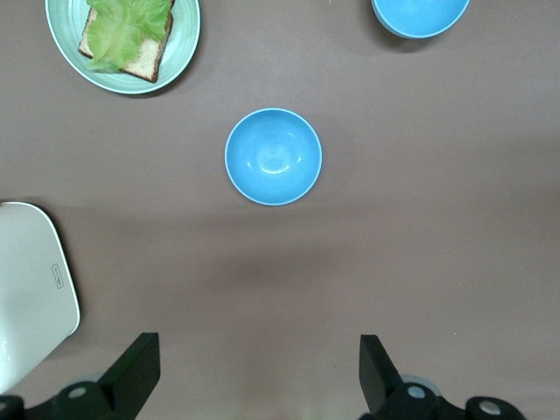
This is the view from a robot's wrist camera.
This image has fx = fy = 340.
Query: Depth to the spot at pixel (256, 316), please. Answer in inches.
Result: Somewhere near 22.9 in.
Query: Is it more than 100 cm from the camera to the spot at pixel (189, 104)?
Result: No
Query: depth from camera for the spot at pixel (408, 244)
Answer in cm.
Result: That's 56.4 cm.
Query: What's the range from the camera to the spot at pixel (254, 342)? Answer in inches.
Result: 23.4 in or so.
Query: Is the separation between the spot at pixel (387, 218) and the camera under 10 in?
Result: No
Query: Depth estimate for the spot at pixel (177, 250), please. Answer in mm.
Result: Close to 550 mm.
